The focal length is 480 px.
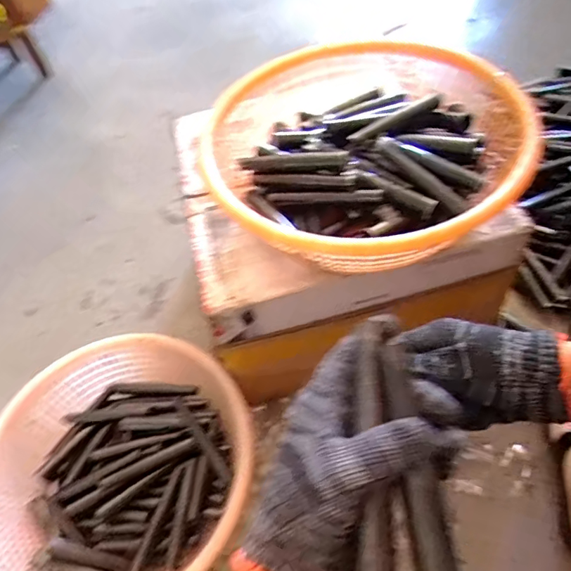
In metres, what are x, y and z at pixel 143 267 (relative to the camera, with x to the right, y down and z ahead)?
(-0.307, -0.039, 1.028)

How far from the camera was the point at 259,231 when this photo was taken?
0.518 meters

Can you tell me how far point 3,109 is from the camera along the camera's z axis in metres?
1.489

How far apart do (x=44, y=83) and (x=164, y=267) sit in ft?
3.095

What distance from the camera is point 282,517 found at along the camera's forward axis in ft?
0.808

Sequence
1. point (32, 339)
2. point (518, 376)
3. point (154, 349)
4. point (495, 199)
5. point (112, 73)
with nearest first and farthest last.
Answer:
point (518, 376), point (495, 199), point (154, 349), point (32, 339), point (112, 73)

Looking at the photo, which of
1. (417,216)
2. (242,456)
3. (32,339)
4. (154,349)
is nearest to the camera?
(417,216)

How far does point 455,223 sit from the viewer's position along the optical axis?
477 mm

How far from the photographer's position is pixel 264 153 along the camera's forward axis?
2.135 ft

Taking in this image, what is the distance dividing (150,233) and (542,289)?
0.804 m

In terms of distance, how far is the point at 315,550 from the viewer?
0.790 feet

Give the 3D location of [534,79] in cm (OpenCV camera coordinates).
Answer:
(63.1, -52.1, 120.4)

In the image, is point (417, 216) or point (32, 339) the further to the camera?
point (32, 339)

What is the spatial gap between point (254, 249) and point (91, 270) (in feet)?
1.875

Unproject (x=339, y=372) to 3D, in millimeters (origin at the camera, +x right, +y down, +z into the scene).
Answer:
(33, 53, 291)

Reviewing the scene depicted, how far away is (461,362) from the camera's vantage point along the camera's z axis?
0.326m

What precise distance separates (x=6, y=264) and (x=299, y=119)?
0.797 meters

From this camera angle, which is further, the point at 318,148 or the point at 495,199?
the point at 318,148

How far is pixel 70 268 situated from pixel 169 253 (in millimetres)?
250

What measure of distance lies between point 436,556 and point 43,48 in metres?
1.869

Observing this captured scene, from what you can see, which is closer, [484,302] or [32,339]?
[484,302]

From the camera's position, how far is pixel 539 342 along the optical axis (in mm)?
317

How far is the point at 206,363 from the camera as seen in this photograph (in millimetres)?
768
